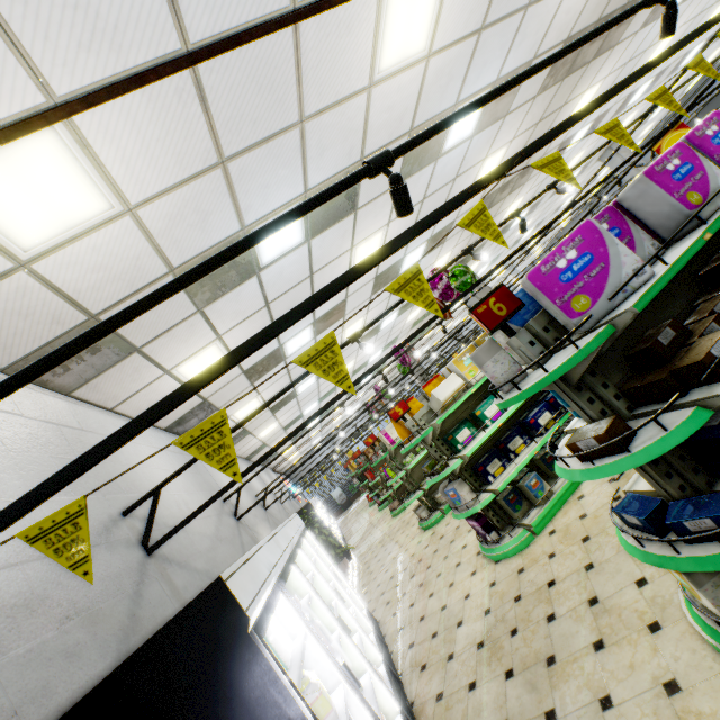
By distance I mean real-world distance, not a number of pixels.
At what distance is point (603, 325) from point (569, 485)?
3.77 meters

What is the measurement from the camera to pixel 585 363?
83.4 inches

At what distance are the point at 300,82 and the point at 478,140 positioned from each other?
446cm

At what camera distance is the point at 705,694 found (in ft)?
6.71

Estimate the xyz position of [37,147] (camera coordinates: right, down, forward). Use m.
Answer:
(-2.02, -1.33, 2.25)

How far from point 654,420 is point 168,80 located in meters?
3.64

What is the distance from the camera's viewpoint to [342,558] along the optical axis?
11.2 m

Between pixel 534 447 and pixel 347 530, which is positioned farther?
pixel 347 530

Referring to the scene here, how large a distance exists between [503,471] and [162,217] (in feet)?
16.4

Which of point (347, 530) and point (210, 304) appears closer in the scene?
point (210, 304)

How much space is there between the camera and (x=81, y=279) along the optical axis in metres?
3.15

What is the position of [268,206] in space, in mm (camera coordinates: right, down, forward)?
(-1033, -1730, 4055)

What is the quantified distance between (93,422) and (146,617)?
2.52 meters

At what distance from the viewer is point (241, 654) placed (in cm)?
174

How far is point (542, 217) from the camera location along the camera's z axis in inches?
712

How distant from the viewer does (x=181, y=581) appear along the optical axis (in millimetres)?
3545

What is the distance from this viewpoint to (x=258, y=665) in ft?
5.67

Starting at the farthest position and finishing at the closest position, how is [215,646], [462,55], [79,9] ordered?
[462,55], [79,9], [215,646]

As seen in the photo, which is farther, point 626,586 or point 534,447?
point 534,447

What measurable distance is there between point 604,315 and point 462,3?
3839 millimetres

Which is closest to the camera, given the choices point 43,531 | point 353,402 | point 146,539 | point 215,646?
point 43,531

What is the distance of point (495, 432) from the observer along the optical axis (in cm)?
571

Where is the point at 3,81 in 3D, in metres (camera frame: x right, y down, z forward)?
(-1.92, -1.50, 1.94)
